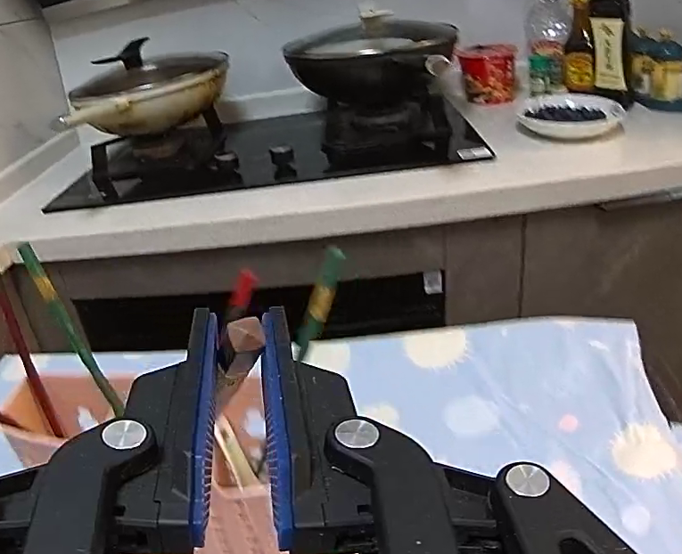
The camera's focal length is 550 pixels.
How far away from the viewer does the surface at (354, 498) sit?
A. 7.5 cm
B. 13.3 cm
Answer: A
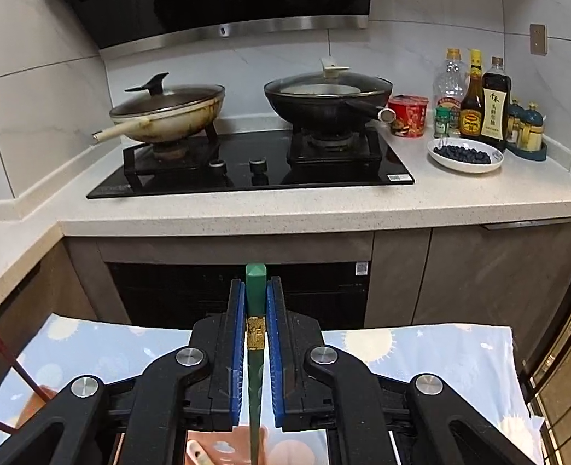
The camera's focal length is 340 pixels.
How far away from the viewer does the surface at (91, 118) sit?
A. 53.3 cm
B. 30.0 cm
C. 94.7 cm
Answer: C
